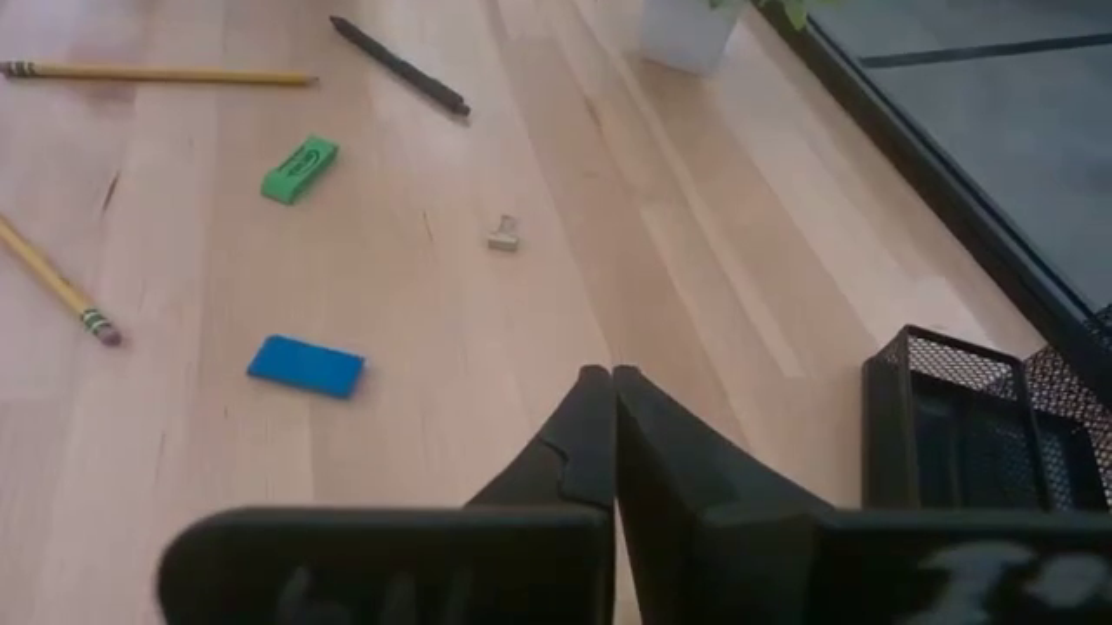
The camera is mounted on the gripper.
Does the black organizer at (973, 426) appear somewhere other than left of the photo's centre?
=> Yes.
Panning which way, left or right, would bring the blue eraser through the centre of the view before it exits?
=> Left.
